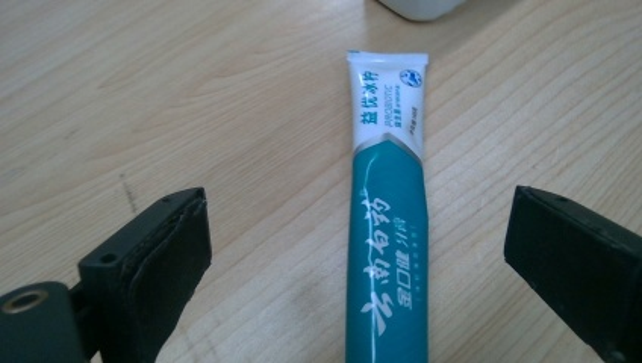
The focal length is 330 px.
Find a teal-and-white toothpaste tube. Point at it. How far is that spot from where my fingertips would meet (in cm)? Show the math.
Where the fingertips would meet: at (349, 203), depth ≈ 11.4 cm
Teal-and-white toothpaste tube: at (386, 227), depth ≈ 13.7 cm
Forward = object depth − fingertip depth = 13.7 − 11.4 = 2.3 cm
Right of the fingertips ≈ 1.8 cm
Down from the fingertips ≈ 1.2 cm
Distance = √(forward² + right² + down²) = √(2.3² + 1.8² + 1.2²) = 3.2 cm
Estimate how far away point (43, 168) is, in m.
0.209
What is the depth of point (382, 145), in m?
0.154
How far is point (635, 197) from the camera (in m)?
0.147
